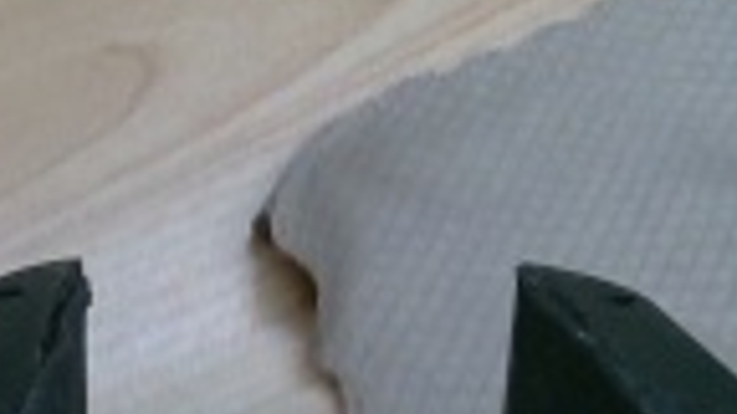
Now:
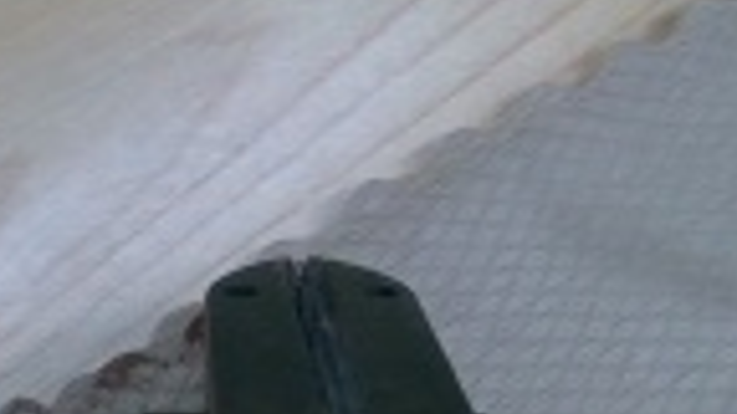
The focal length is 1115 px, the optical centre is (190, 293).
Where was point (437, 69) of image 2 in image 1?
out of view
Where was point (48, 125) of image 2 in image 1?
out of view
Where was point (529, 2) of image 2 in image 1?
out of view
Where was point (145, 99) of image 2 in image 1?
out of view
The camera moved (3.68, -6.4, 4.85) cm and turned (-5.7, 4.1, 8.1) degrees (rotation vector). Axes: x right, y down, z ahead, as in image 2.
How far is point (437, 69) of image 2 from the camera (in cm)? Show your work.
Match in image 1: out of view, so can't triangulate
Depth ~ 14.6 cm
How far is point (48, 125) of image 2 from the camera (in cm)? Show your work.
Match in image 1: out of view, so can't triangulate
Depth ~ 13.7 cm
